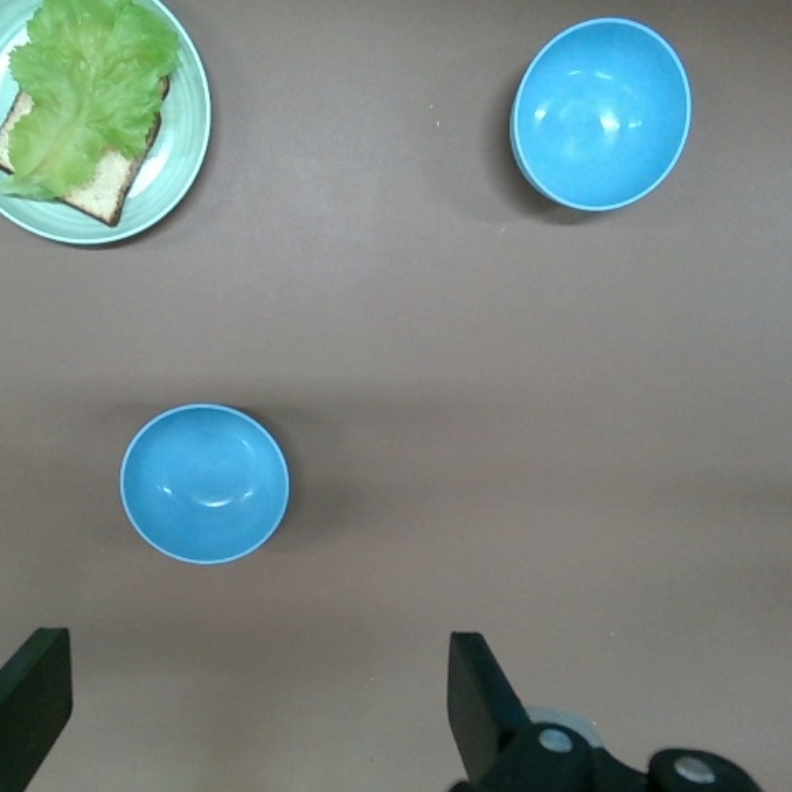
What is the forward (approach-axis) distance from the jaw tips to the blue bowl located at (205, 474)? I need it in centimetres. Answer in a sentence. Only counting the approach direction, the blue bowl located at (205, 474) is forward of the fingertip plane by 39.1 centimetres.
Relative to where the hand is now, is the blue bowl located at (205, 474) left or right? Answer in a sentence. The side of the gripper that the blue bowl located at (205, 474) is on is the left.
